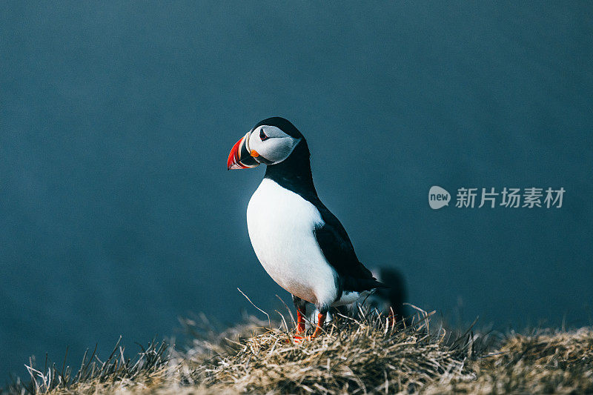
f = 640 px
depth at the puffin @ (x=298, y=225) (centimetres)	67.4
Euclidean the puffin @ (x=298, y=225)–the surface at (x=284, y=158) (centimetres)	7.8
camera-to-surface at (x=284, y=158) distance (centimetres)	70.0
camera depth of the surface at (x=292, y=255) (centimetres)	67.8
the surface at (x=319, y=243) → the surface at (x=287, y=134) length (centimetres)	12.3
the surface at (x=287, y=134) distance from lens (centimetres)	69.9
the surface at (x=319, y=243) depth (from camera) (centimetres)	68.3
